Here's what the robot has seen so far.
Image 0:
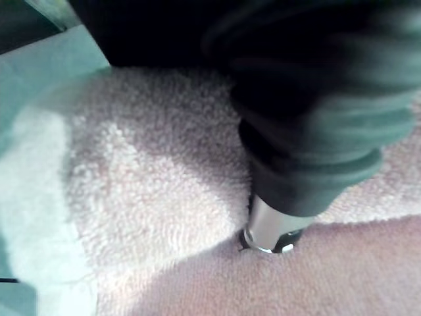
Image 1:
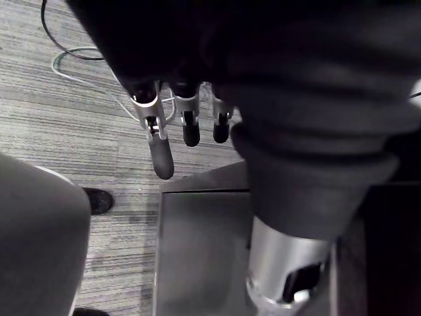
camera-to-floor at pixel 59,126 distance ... 50.0 centimetres
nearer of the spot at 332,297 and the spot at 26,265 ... The spot at 332,297
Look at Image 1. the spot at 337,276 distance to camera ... 8.8 centimetres
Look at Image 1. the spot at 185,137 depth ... 18.4 centimetres
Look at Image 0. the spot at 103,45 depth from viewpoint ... 8.9 centimetres
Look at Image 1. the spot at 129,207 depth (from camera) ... 54.4 centimetres
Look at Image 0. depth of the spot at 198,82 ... 10.0 centimetres
